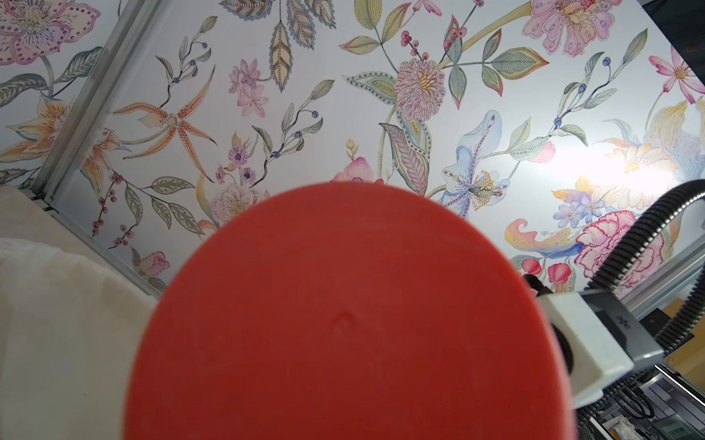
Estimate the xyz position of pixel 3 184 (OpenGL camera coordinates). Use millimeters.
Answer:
(-632, 60, -519)

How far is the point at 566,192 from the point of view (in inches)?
23.30

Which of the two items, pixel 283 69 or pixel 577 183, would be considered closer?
pixel 283 69

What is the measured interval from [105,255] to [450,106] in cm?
74.6

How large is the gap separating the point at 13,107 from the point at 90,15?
18.1 centimetres

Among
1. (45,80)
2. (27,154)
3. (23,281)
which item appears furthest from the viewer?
(27,154)

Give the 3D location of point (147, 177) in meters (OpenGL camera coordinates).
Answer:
(-0.421, 0.082, -0.601)

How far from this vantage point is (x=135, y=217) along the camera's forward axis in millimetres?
622

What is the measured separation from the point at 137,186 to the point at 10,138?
18.8 cm

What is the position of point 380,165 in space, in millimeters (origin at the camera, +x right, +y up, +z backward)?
(52, 98, -586)

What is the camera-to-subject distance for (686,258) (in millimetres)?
602

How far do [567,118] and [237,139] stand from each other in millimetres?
608

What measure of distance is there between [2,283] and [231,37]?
0.50 m

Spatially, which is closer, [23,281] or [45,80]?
[23,281]

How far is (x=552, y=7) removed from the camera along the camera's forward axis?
1.698ft

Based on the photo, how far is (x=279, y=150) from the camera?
583 mm

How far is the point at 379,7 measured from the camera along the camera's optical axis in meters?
0.52

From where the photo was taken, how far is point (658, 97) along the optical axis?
1.796 ft

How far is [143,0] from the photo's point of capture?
50.2cm

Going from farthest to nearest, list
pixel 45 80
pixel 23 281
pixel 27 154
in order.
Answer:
pixel 27 154
pixel 45 80
pixel 23 281

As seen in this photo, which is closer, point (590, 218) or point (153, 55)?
point (153, 55)

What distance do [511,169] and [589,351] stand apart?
53.1 centimetres

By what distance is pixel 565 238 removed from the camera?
61.4 cm
